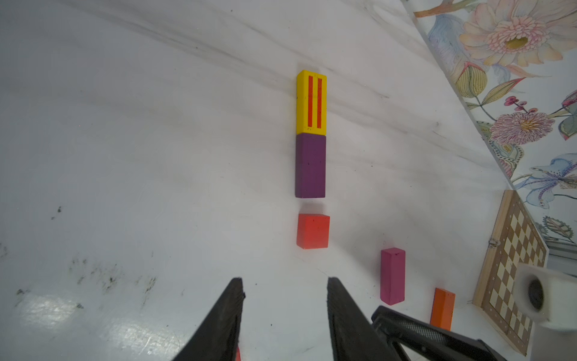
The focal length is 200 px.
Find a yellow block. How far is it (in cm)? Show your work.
Pixel: (311, 81)
Edge pixels: (311, 72), (311, 133)
Size in the image = 133 - 72 = 61 px
Actual size ≈ 5.7 cm
Distance from the camera = focal length × actual size / size in the image = 200 × 5.7 / 61 = 18.7 cm
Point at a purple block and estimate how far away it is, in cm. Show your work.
Pixel: (311, 143)
Edge pixels: (295, 165), (325, 166)
Size in the image = √((325 - 295)² + (166 - 165)²) = 30 px
Actual size ≈ 3.1 cm
Distance from the camera = focal length × actual size / size in the image = 200 × 3.1 / 30 = 20.7 cm
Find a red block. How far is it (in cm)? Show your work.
Pixel: (313, 223)
Edge pixels: (312, 248), (314, 214)
Size in the image = √((314 - 312)² + (248 - 214)²) = 34 px
Actual size ≈ 3.2 cm
Distance from the camera = focal length × actual size / size in the image = 200 × 3.2 / 34 = 18.8 cm
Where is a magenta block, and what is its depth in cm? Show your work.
Pixel: (391, 254)
Edge pixels: (380, 276), (405, 276)
Size in the image = 405 - 380 = 25 px
Actual size ≈ 3.0 cm
Distance from the camera = focal length × actual size / size in the image = 200 × 3.0 / 25 = 24.0 cm
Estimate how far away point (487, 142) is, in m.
0.44
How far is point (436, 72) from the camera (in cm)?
31.9
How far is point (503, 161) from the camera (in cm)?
46.4
